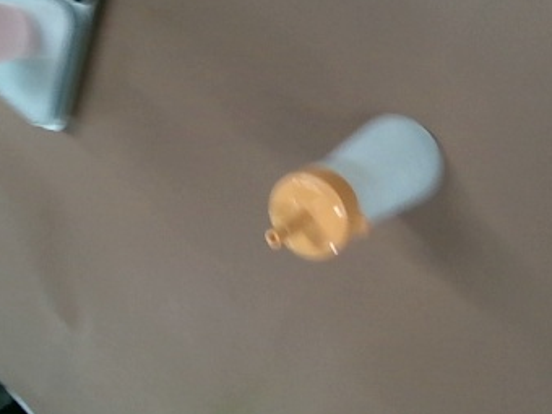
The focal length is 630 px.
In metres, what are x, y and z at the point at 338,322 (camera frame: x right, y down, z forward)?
(0.057, 0.107, 0.583)

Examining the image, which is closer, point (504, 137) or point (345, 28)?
point (504, 137)

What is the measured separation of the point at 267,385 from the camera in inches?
25.79

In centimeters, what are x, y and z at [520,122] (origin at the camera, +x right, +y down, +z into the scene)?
(17.3, -6.0, 45.1)

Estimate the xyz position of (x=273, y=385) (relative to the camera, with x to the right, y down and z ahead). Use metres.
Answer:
(-0.003, 0.185, 0.649)

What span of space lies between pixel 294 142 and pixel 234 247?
0.440 feet

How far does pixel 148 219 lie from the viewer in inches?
26.90

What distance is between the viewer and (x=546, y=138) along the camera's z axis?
0.444m

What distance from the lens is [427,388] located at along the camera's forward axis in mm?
550

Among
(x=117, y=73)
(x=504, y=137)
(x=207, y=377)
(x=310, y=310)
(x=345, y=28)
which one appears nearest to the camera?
(x=504, y=137)

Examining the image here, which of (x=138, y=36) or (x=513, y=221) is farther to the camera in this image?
(x=138, y=36)

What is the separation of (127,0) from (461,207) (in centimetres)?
37.8

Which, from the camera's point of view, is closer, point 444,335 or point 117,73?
point 444,335

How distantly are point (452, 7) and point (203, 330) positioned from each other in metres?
0.415

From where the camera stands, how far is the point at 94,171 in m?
0.710

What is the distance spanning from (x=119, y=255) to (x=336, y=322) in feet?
0.926

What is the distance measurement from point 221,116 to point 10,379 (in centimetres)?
60.6

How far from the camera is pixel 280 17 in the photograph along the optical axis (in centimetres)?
53.2

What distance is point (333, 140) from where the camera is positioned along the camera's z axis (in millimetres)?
535

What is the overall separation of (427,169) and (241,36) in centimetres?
21.5

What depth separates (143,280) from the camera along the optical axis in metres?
0.715

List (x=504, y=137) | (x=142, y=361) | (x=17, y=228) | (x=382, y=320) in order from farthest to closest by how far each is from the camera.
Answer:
1. (x=17, y=228)
2. (x=142, y=361)
3. (x=382, y=320)
4. (x=504, y=137)

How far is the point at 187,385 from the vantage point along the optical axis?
72.4 cm
